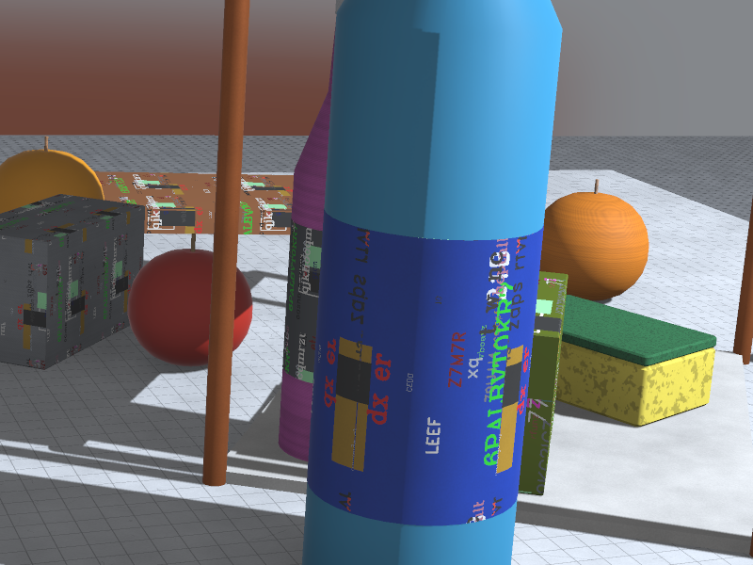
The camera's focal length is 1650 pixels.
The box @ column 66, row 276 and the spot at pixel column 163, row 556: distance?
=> 28.2 cm.
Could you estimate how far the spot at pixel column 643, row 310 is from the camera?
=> 115.6 cm.
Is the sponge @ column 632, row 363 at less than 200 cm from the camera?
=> Yes.
